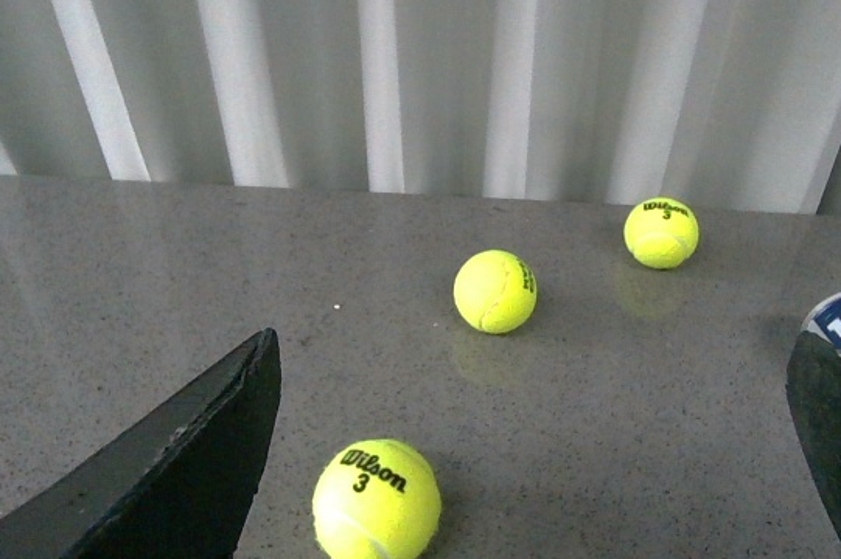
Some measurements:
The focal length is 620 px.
Input: How much does the wrist need to advance for the fingertips to be even with the yellow ball at pixel x=376, y=500, in m? Return JSON.
Output: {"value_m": 0.12}
Input: how far to strafe and how far to raise or lower to aim at the yellow ball at pixel x=376, y=500
(in m) Return JSON. Count right and down as positive.
Output: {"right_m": -0.06, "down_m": 0.21}
